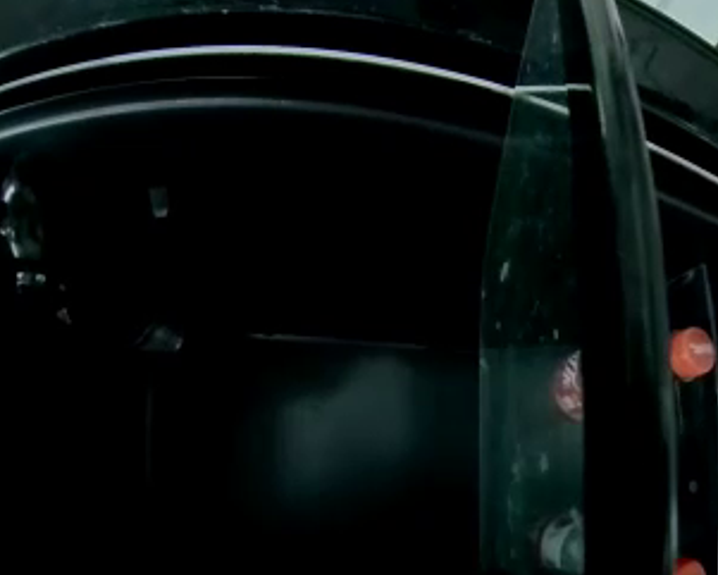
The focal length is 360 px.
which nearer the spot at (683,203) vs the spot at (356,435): the spot at (683,203)
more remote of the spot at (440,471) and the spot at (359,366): the spot at (359,366)
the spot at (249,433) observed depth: 15.8 inches
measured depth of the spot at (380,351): 16.8 inches
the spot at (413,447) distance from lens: 15.0 inches
